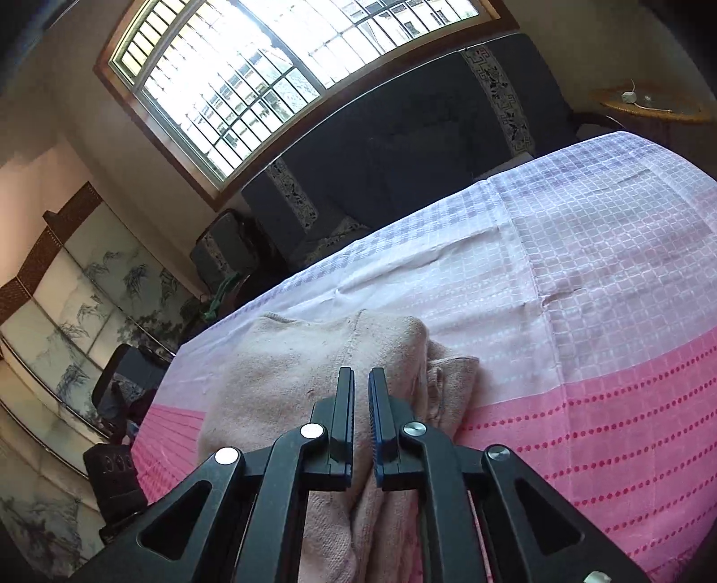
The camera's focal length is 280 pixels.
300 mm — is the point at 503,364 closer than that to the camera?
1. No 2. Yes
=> 2
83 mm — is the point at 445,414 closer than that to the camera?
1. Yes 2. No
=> 2
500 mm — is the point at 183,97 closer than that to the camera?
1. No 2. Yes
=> 1
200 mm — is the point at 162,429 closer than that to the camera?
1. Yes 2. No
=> 2
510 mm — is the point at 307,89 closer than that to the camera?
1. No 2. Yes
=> 1
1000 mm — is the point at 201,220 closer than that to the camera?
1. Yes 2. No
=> 2
